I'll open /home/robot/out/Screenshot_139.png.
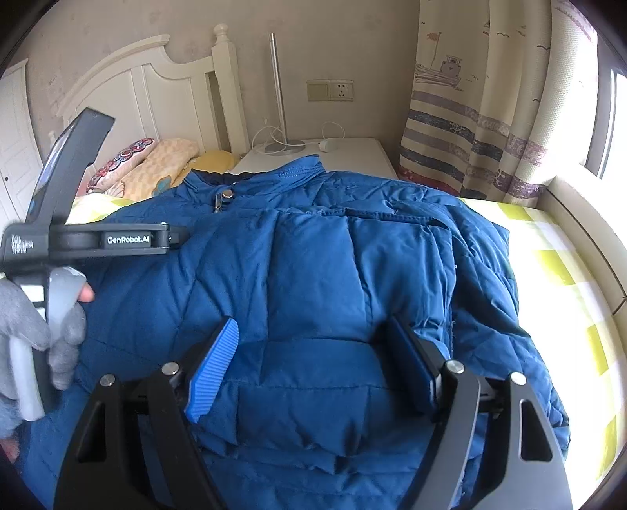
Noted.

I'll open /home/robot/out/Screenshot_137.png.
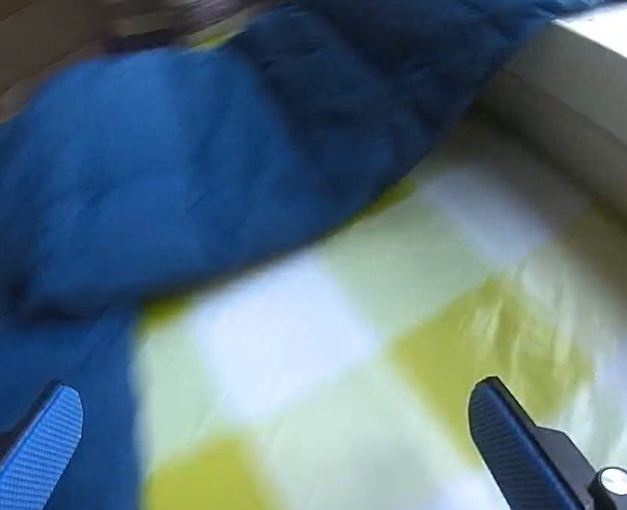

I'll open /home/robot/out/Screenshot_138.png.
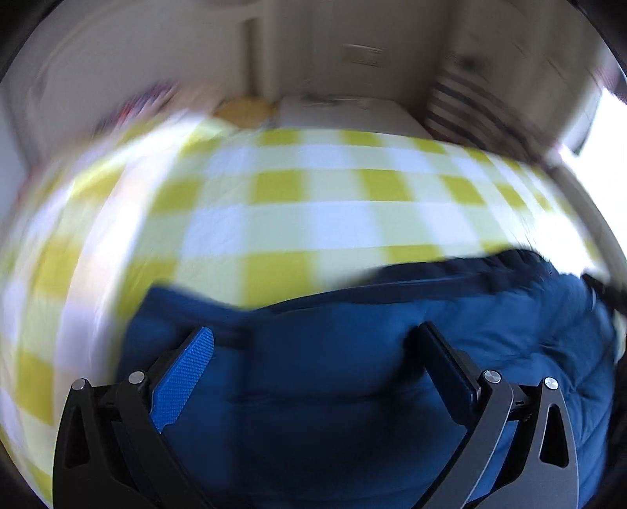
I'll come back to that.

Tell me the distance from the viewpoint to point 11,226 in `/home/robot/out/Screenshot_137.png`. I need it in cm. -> About 18.5 cm
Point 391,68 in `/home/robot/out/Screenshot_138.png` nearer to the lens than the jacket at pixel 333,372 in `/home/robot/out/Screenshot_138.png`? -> No
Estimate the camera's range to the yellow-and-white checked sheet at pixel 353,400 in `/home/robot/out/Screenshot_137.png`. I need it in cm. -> About 16.3 cm
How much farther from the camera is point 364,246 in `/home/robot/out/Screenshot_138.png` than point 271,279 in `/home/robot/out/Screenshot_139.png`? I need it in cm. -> 8.0 cm
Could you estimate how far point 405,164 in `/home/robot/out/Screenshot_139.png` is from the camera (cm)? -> About 63.3 cm
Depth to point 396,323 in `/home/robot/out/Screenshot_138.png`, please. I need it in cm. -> About 11.9 cm
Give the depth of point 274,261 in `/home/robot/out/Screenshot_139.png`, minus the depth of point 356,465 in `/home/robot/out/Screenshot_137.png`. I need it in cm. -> -2.6 cm
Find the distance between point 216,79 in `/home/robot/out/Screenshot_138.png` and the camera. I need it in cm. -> About 70.2 cm
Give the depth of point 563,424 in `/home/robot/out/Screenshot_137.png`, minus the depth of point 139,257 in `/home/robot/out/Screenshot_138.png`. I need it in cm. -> -3.7 cm
